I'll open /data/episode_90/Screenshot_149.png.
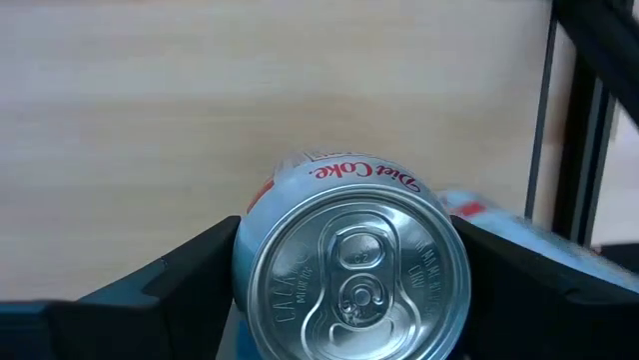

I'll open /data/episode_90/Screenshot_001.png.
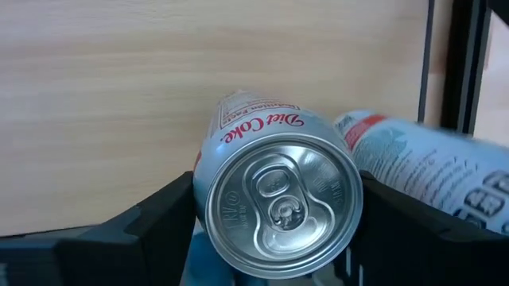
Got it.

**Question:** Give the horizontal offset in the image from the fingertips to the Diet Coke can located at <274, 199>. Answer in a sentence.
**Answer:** Measured sideways from the fingers, the position of the Diet Coke can located at <274, 199> is 0.3 cm to the left.

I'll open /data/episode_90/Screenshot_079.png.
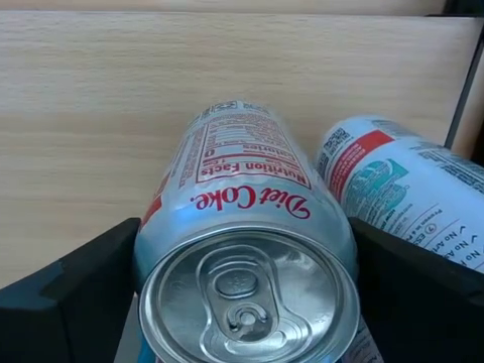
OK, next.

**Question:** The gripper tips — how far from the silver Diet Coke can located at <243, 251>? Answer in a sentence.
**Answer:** Measured at the fingertips, my distance to the silver Diet Coke can located at <243, 251> is 3.2 cm.

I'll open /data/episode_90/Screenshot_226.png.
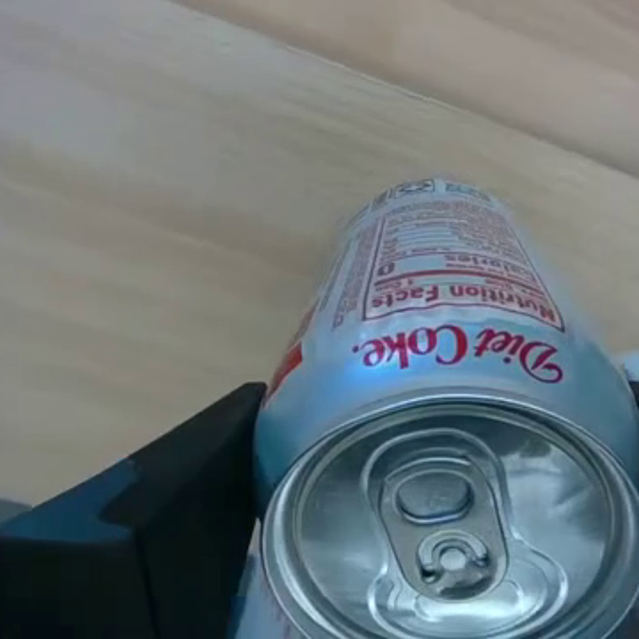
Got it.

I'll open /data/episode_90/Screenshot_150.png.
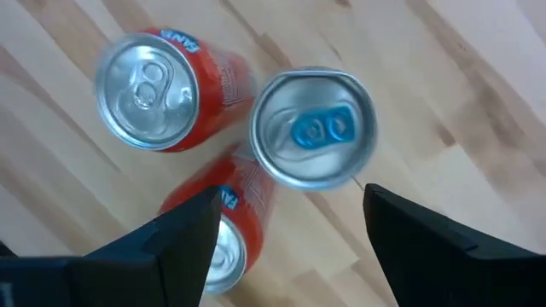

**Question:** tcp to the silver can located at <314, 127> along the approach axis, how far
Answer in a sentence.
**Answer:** In the gripper's forward direction, the gap from the tips to the silver can located at <314, 127> measures 1.5 cm.

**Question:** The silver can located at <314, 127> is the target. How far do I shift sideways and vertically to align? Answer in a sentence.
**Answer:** To point right at the silver can located at <314, 127>, I need to shift 0.7 cm to the right and 2.6 cm up.

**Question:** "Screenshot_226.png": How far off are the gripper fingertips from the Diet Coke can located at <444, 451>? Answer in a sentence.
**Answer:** From the end effector fingertips to the Diet Coke can located at <444, 451> it is 2.6 cm.

